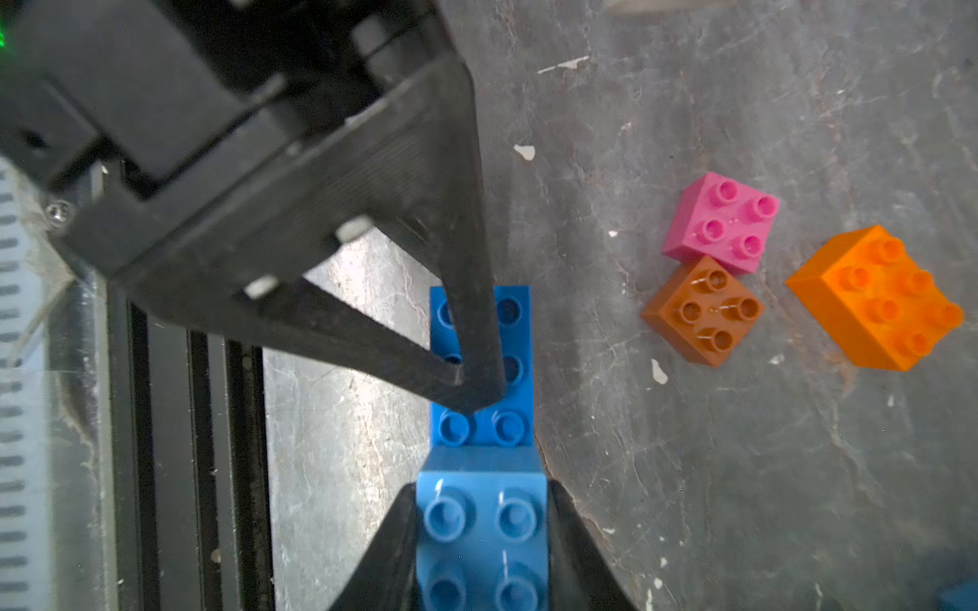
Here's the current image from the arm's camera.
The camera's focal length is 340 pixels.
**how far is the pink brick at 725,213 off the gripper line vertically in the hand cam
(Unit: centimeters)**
5.6 cm up

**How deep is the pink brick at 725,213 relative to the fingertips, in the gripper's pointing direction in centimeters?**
8.3 cm

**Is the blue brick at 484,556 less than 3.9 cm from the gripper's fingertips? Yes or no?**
Yes

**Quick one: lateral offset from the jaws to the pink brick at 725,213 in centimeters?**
10.2 cm right

